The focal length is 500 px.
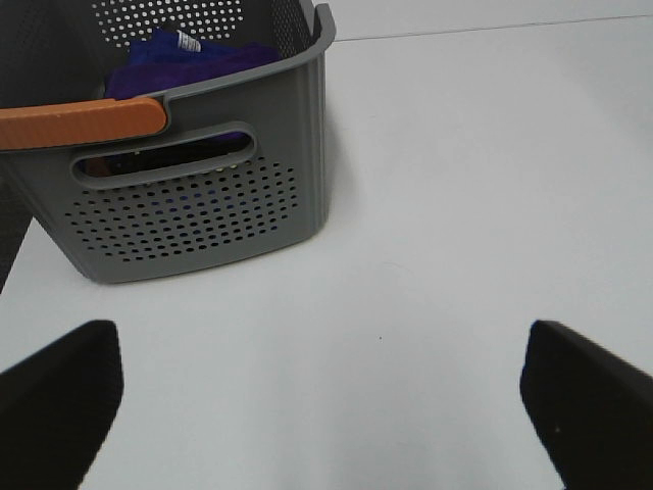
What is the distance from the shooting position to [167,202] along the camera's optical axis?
0.367 metres

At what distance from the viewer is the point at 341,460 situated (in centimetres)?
34.1

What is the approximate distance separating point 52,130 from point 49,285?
8.36 inches

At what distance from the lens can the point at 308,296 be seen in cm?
42.4

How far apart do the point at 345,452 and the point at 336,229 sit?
0.641 feet

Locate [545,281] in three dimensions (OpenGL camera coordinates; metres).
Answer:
(0.182, -0.048, -0.419)

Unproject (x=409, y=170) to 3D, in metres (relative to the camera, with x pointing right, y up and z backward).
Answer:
(0.087, 0.053, -0.514)

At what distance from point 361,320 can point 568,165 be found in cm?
27.1

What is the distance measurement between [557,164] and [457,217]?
0.127 metres

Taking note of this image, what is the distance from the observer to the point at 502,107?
57.4 cm

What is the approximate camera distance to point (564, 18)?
69.3 cm

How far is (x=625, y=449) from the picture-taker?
8.6 centimetres

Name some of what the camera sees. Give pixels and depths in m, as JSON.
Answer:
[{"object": "purple towel", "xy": [188, 56], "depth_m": 0.555}]

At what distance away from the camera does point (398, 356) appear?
1.262 feet

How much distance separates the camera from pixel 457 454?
0.338 meters

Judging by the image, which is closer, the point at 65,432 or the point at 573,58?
the point at 65,432

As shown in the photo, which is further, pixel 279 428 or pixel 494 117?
pixel 494 117

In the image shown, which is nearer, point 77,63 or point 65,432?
point 65,432
